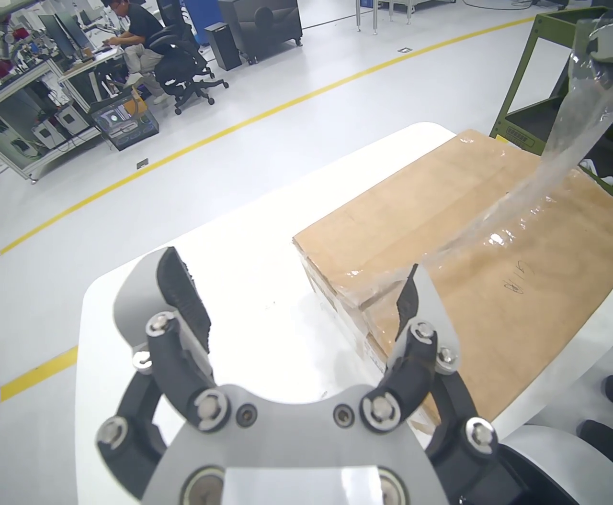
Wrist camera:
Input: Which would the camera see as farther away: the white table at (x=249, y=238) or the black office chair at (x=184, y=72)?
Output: the black office chair
